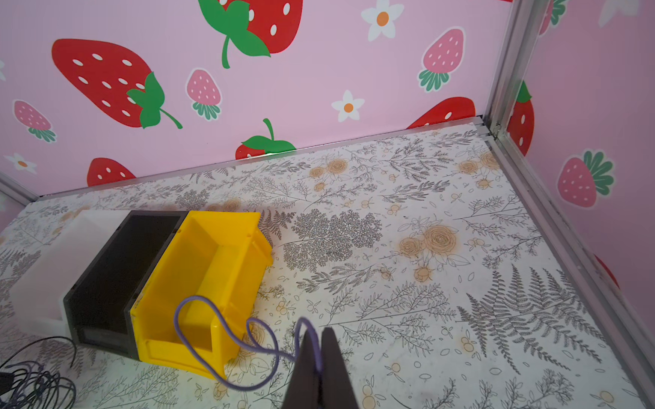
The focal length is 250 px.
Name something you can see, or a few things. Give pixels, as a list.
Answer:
- purple cable [197, 301]

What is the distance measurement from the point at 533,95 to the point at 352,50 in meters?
0.302

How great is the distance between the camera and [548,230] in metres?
0.336

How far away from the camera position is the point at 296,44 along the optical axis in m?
0.430

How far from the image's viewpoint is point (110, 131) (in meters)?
0.554

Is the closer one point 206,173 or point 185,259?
point 185,259

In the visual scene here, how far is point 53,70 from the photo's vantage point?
0.461 metres

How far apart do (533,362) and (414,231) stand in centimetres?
17.5

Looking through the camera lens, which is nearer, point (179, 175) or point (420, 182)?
point (420, 182)

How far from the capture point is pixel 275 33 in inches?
16.50

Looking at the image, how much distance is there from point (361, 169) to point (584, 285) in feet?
1.052

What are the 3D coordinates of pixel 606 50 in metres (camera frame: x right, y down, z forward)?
(0.326, -0.168, 0.302)

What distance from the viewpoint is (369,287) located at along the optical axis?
333mm

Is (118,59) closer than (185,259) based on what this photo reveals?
No

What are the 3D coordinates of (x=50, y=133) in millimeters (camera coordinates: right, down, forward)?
(-635, -153, 557)

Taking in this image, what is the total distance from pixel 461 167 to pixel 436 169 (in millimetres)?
39

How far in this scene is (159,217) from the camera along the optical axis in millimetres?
395

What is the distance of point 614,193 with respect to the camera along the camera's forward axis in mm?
303
